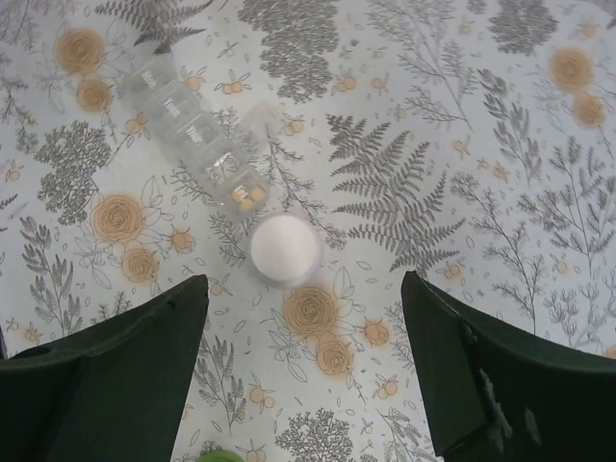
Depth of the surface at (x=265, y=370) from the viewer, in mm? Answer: Maybe 297 mm.
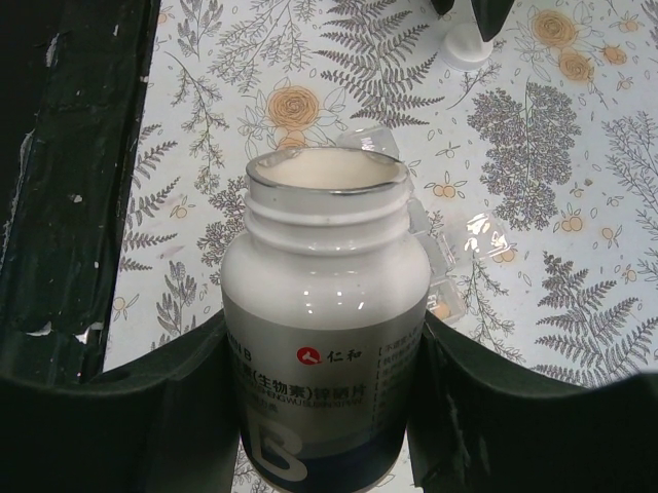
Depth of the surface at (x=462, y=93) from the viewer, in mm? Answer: Maybe 320 mm.
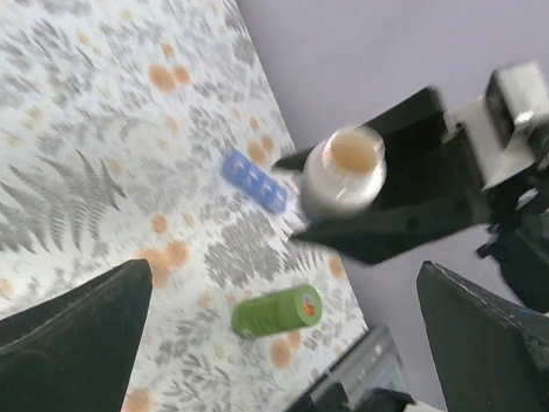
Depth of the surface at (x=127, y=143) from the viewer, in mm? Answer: Maybe 546 mm.
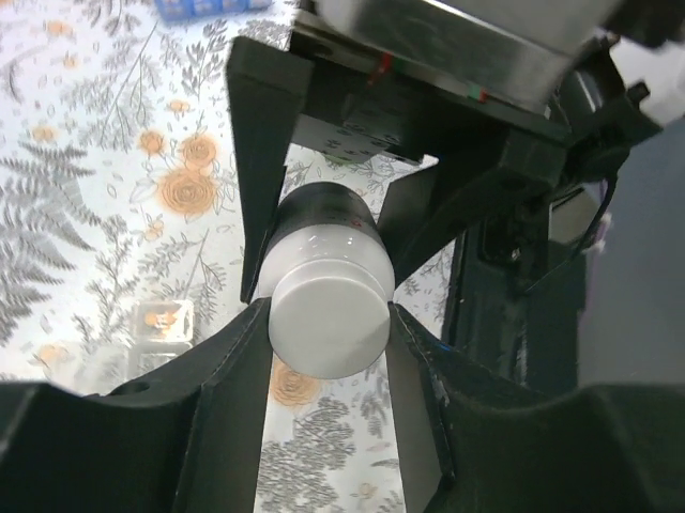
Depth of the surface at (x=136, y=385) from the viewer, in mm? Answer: Maybe 74 mm.
